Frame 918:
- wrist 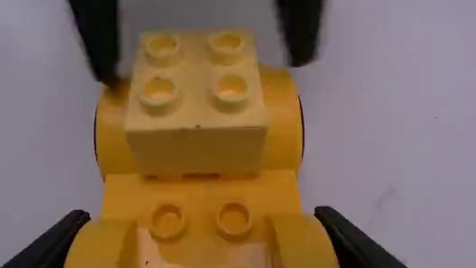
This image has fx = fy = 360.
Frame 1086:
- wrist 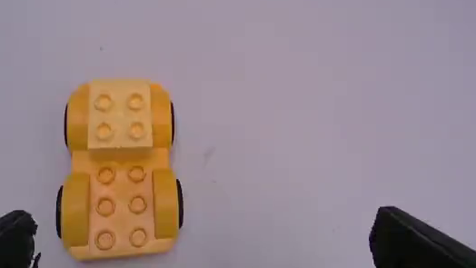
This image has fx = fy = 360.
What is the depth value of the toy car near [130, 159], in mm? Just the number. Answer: 189
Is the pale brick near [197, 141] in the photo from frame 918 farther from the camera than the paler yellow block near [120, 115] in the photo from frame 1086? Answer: No.
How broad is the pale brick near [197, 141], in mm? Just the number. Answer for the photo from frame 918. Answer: 32
